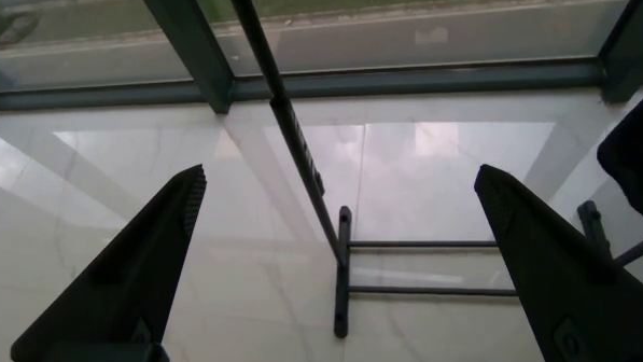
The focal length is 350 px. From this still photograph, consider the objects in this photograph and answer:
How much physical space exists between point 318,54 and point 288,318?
916 mm

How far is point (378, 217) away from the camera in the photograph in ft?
3.719

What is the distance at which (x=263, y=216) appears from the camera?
1208 millimetres

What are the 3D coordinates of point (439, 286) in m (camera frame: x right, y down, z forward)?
(0.336, 0.299, 1.009)

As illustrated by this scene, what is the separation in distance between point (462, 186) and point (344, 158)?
0.400 metres

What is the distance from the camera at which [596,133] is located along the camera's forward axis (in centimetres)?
113.7

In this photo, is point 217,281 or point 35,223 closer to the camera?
point 217,281

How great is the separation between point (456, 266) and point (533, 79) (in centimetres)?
70.8

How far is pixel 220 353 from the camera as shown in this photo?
40.03 inches

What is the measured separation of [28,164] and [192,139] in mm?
777

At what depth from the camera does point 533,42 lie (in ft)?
3.891

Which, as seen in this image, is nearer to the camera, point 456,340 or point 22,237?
point 456,340

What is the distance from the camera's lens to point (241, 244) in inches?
46.21

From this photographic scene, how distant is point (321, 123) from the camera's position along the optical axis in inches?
52.96

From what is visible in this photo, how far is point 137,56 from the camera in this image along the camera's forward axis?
4.517 ft

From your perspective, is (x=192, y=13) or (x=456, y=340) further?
(x=192, y=13)

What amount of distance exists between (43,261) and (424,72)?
5.156ft

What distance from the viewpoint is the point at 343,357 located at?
964 mm

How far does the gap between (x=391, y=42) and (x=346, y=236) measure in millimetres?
685

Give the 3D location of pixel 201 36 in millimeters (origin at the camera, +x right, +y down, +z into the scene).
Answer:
(-429, -519, 1246)

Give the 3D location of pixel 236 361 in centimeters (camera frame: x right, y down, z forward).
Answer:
(-24.6, 52.1, 100.0)

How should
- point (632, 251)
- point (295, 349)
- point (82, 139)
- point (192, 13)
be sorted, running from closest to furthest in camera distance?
point (632, 251), point (295, 349), point (192, 13), point (82, 139)

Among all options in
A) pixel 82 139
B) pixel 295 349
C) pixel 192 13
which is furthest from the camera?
pixel 82 139
